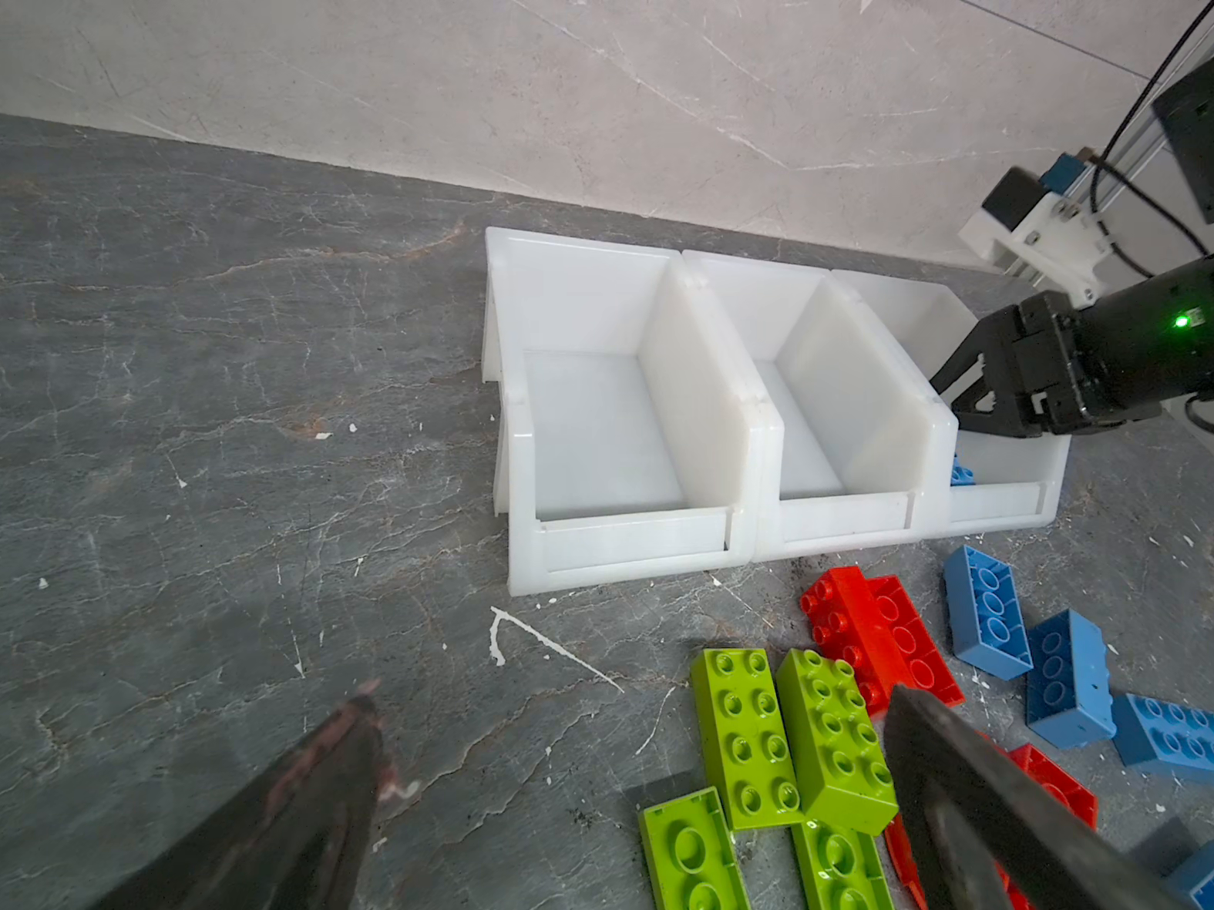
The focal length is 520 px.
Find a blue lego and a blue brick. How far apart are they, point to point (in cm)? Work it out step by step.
Blue lego: pixel (1173, 740), depth ≈ 28.0 cm
Blue brick: pixel (988, 630), depth ≈ 28.8 cm
Difference across the image ≈ 10.9 cm
Depth difference = 28.8 − 28.0 = 0.8 cm
Straight-line distance = √(difference across the image² + depth difference²) = √(10.9² + 0.8²) = 10.9 cm
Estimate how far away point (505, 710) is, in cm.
21.5
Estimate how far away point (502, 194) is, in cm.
46.5
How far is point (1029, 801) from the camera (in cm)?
6.3
